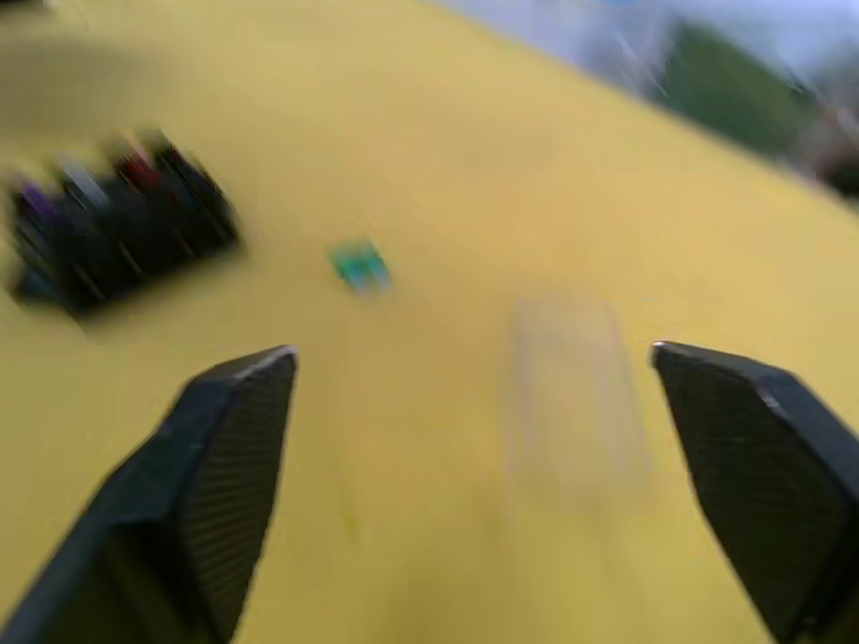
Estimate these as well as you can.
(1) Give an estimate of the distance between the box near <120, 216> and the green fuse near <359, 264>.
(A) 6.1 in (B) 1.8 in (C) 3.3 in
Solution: C
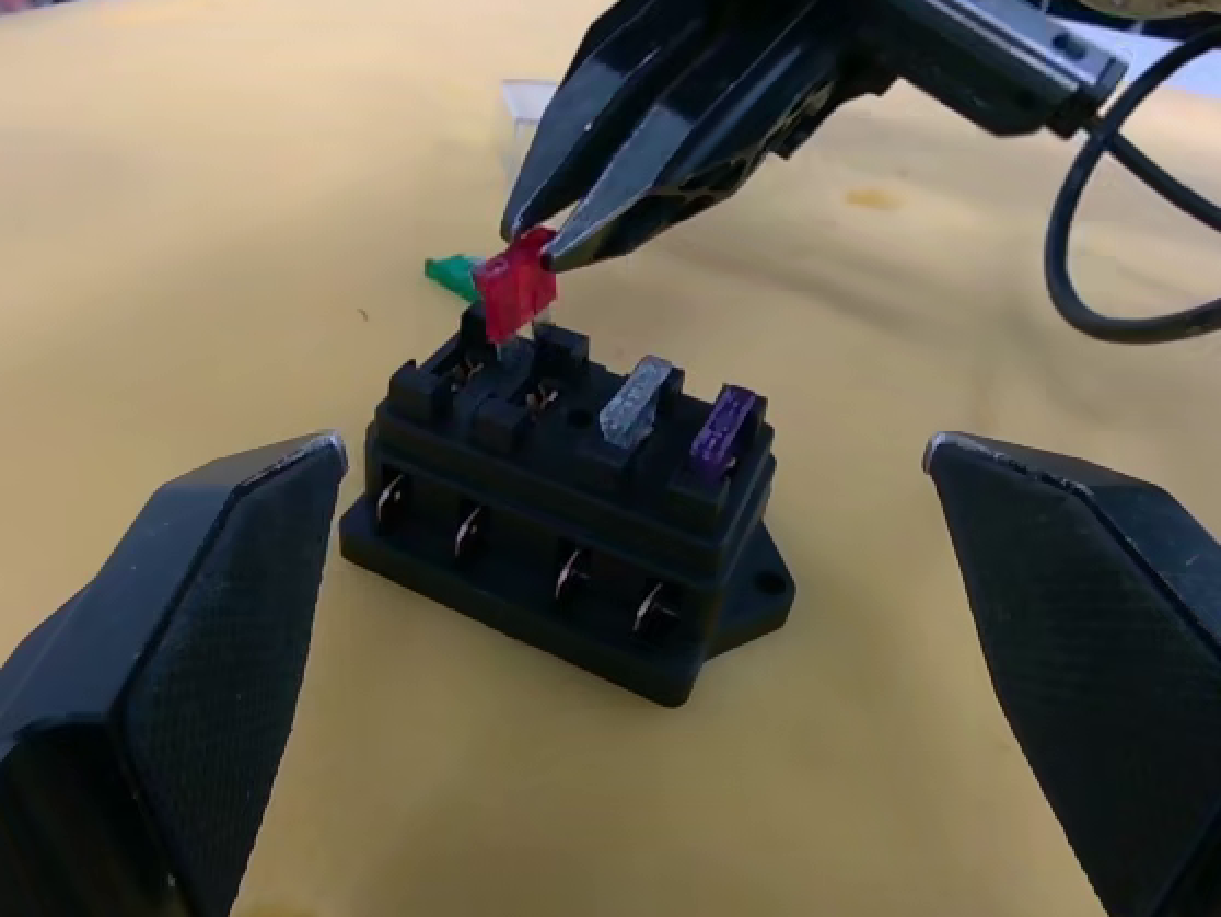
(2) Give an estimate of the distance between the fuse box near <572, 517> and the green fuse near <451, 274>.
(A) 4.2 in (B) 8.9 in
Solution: A
